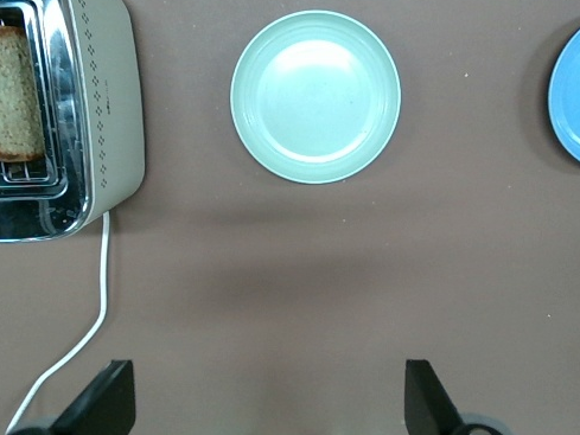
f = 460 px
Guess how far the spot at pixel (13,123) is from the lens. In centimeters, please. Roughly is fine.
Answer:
I'd estimate 37cm.
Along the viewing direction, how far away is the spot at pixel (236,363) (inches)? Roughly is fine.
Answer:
The camera is 26in from the spot at pixel (236,363).
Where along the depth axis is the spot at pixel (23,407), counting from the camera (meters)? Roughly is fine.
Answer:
It's 0.66m away.
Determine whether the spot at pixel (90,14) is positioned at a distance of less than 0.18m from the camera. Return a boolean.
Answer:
False
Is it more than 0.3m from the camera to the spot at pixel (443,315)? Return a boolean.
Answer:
True
